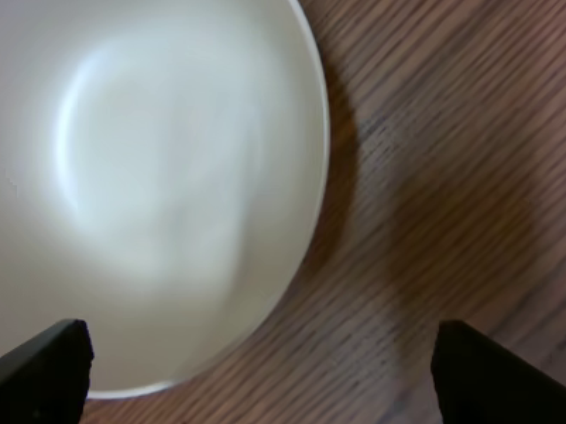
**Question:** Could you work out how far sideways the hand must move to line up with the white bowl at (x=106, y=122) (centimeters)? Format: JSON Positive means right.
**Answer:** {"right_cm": -7.1}

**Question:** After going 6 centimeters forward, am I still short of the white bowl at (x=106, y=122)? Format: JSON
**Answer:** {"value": true}

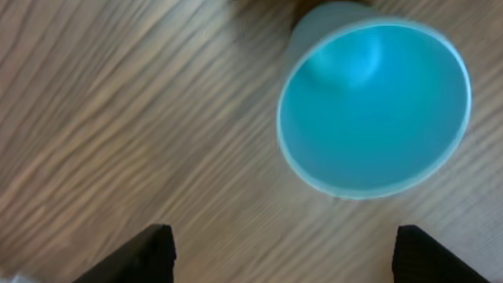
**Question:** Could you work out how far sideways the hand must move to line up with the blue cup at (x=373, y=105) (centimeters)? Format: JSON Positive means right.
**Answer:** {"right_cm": 5.2}

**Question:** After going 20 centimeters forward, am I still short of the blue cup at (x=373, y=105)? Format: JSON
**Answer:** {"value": false}

